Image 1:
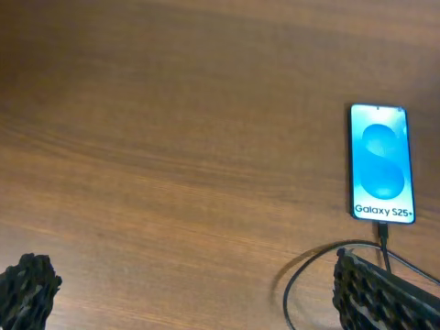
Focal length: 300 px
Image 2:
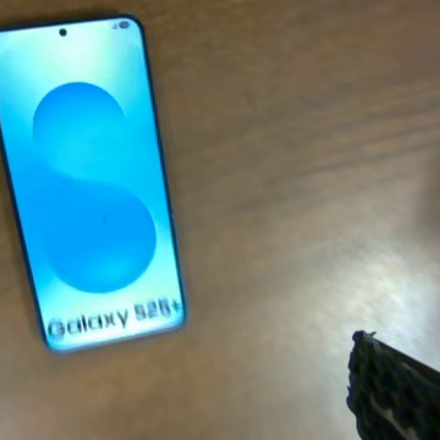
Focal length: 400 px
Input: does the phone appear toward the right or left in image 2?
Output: left
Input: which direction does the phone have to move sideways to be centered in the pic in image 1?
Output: left
